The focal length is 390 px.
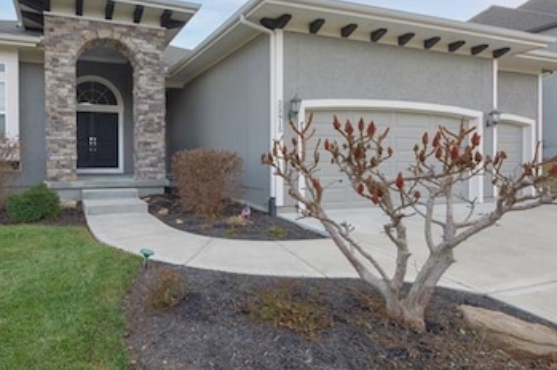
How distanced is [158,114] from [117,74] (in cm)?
340

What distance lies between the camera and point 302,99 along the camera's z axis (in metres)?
7.92

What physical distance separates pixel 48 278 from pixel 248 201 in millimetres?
5564

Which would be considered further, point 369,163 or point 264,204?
point 264,204

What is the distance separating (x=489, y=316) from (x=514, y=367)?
0.65 meters

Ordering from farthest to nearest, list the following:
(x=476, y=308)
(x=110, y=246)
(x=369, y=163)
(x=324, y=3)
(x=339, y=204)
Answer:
(x=339, y=204) → (x=324, y=3) → (x=110, y=246) → (x=476, y=308) → (x=369, y=163)

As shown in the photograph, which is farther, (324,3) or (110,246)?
(324,3)

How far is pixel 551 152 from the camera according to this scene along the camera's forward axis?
21.8m

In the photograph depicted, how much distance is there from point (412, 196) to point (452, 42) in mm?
7743

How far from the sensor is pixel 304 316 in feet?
9.99

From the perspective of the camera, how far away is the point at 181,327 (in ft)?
9.59

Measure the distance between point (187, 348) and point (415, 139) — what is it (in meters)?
8.16

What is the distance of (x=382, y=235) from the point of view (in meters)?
6.97

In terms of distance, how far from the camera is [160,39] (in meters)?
9.18

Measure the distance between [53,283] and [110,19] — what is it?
7.24 meters

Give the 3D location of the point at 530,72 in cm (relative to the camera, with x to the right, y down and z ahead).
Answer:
(696, -328, 1235)

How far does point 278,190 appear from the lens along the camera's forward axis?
7.91 m

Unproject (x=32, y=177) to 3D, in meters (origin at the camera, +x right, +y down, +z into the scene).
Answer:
(-6.40, -0.18, 9.01)

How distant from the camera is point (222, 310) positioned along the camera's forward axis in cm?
324

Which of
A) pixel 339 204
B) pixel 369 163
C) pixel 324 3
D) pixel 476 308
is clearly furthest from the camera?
pixel 339 204

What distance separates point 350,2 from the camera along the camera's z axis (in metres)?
7.58

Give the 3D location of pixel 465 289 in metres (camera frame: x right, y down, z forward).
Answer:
(1.82, 1.04, 4.42)

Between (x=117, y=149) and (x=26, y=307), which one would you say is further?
(x=117, y=149)
